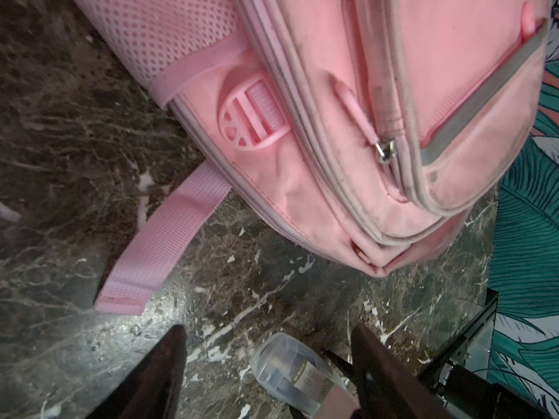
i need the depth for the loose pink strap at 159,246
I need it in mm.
About 122 mm.
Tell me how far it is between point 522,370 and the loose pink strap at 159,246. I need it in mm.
About 900 mm.
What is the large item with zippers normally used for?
It is normally used for carrying belongings on someone's back.
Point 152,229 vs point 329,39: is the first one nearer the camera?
Nope.
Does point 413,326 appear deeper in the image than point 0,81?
Yep.
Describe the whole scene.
A pink backpack with grey-trimmed zippers rests on a dark, marble-patterned surface, with one of its straps lying loose. Two dark gripper fingers reach in from the bottom edge, near a clear plastic object. Along the right side there is a teal leaf pattern with pale and pinkish areas.
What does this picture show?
A pink backpack lies on a dark marbled surface, with the dark fingers of a gripper and a clear plastic object near the bottom of the view.
